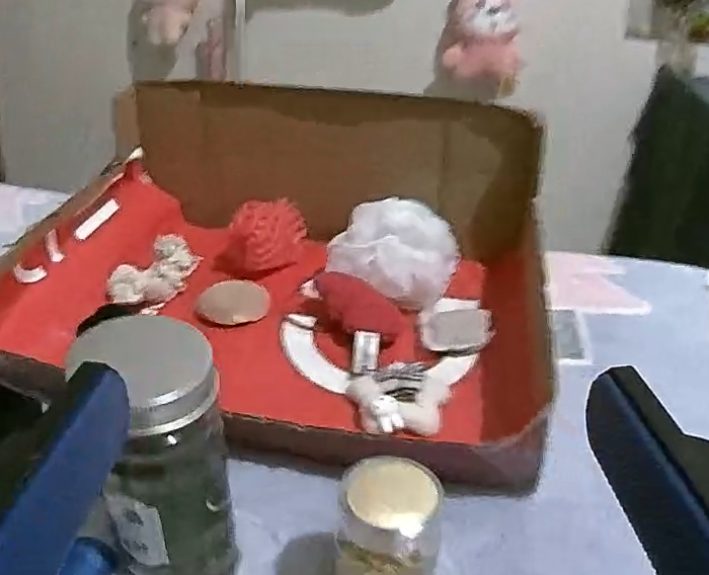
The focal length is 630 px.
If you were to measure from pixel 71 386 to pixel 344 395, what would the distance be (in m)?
0.289

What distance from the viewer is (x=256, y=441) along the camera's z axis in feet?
1.087

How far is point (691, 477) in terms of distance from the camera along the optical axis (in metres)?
0.077

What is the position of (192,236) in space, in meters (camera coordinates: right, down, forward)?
(-0.147, -0.045, 0.556)

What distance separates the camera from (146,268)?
19.61 inches

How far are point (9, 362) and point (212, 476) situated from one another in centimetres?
19.5

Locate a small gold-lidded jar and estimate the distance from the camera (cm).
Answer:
[388,548], 22.2 cm

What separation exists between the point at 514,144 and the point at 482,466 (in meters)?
0.272

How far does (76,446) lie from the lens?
9.3cm

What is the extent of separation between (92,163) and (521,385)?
162.6 centimetres

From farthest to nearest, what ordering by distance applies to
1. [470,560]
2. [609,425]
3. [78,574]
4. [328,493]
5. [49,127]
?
[49,127], [328,493], [470,560], [78,574], [609,425]

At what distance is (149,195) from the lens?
1.782ft

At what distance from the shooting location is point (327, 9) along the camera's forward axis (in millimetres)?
1351

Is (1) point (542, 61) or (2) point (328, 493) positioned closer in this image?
(2) point (328, 493)

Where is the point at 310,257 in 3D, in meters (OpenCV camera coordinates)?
(-0.037, -0.025, 0.531)

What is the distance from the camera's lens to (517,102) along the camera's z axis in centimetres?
139.3

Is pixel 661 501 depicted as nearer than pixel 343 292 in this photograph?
Yes

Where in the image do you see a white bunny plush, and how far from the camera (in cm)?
(389,406), 34.9 cm

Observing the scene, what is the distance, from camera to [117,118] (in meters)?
0.504
